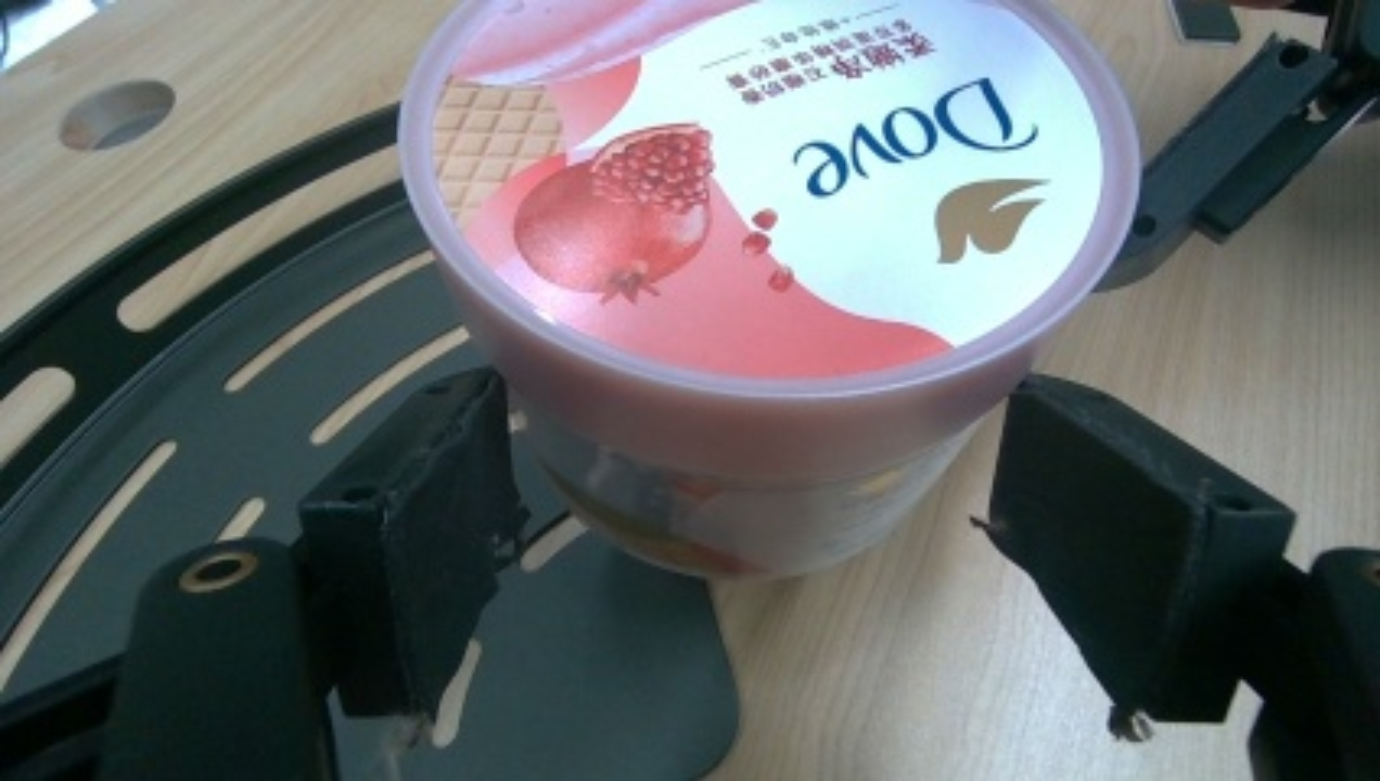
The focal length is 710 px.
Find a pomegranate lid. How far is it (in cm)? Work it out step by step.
Pixel: (772, 190)
Edge pixels: (411, 191), (1134, 191)
Size in pixels = 1134 - 411 = 723 px
Actual size ≈ 7.8 cm
Depth = focal length * actual size / size in pixels = 710 * 7.8 / 723 = 7.7 cm
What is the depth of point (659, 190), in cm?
7.6
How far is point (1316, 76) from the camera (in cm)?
9.1
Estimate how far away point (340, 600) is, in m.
0.066
